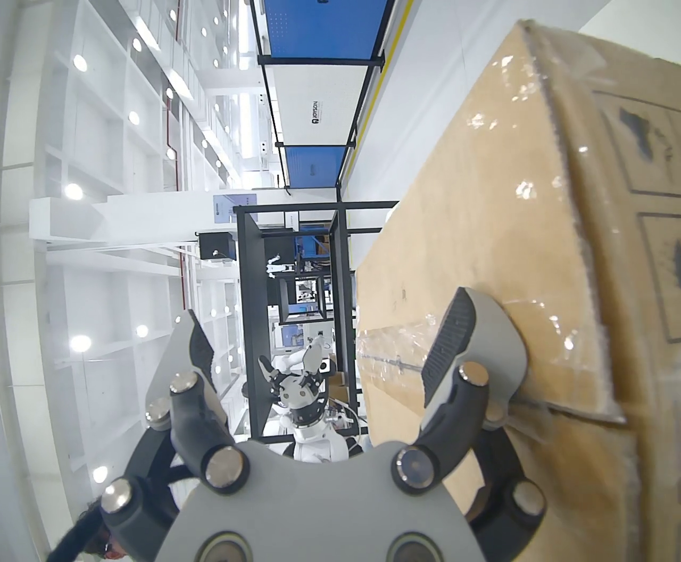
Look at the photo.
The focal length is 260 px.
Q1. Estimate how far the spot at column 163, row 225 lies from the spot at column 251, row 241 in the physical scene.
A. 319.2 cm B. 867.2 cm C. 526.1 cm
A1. A.

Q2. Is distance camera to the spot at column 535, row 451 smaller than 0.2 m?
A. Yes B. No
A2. A.

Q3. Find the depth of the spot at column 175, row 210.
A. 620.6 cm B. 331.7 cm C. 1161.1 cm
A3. B.

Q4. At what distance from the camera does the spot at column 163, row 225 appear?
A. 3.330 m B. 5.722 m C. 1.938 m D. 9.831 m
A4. A.

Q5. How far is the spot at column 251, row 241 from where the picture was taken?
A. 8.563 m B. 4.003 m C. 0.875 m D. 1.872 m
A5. C.

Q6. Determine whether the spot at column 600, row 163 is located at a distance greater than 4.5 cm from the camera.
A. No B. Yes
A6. B.

